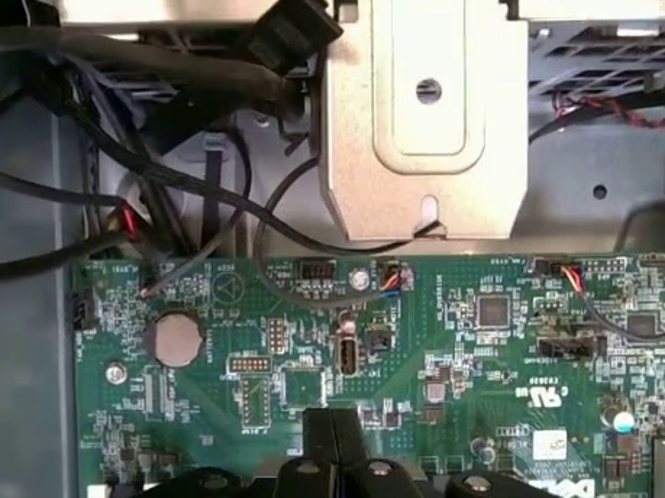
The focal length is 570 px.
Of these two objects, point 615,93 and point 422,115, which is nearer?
point 422,115

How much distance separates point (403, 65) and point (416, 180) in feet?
0.090

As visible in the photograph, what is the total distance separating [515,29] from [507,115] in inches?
0.81

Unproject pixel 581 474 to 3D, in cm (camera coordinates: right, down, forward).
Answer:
(9.8, 8.9, 23.1)

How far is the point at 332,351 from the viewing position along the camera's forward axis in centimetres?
22.1

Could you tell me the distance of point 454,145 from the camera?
0.139 metres

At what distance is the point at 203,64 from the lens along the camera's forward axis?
5.00 inches

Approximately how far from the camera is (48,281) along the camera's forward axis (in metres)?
0.199

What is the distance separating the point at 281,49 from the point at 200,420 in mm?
147

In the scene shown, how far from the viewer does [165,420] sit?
0.715 ft

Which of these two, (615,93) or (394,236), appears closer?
(394,236)

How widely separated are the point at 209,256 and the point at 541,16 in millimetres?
141

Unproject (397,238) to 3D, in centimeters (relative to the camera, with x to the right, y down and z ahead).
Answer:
(1.5, -0.3, 13.8)

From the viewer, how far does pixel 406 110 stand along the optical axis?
5.41 inches

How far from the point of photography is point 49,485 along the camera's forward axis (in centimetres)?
19.7

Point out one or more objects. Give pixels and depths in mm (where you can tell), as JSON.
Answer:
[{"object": "black cables", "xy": [28, 186]}, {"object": "metal bracket", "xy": [428, 86], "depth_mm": 140}]

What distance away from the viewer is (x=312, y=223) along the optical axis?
232mm

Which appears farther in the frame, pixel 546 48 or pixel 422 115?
pixel 546 48
